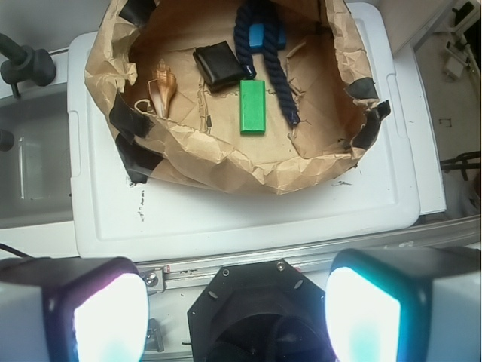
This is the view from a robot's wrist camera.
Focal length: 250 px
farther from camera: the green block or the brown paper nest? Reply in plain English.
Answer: Depth comparison of the green block and the brown paper nest: the farther is the green block.
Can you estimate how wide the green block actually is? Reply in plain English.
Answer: The green block measures 3.0 cm across.
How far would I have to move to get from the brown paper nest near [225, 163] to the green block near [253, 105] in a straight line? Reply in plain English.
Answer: Between the brown paper nest and the green block, the distance is 12.8 cm.
